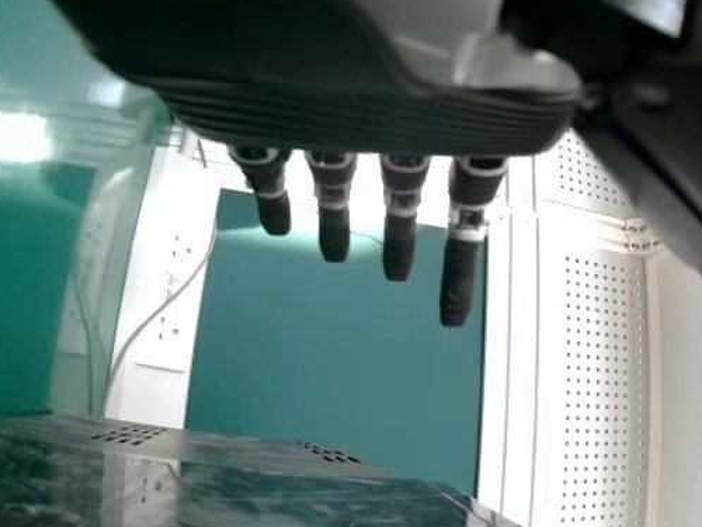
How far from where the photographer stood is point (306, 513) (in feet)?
0.628

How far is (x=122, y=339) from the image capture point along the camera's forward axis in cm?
65.9

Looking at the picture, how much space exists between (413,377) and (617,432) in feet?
1.308

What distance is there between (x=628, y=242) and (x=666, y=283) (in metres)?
0.114

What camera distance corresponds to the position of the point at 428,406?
81.7cm

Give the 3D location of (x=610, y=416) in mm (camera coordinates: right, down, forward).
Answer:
(452, 268, 893)

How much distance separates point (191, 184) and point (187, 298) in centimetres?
16.3

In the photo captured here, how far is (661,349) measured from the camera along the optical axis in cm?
93.9

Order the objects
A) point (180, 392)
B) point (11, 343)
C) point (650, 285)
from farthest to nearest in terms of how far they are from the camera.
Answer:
point (650, 285)
point (180, 392)
point (11, 343)

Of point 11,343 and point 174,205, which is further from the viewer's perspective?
point 174,205

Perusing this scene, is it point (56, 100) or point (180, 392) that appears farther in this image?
point (180, 392)

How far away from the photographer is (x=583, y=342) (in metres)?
0.920

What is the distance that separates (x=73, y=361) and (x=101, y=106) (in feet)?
0.814

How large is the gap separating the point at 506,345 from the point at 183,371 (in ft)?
1.636

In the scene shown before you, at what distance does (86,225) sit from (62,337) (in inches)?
4.40

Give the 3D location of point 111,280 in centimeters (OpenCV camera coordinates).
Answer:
(-27.9, 1.9, 61.8)

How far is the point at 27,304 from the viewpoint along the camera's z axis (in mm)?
379

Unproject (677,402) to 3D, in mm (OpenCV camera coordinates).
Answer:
(576, 245, 868)

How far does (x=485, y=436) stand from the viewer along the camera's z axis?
81.6 cm

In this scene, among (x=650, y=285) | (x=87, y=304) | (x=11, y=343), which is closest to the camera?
(x=11, y=343)

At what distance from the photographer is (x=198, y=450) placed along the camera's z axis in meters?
0.337

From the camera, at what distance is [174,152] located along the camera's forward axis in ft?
2.512

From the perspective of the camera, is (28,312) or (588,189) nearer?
(28,312)
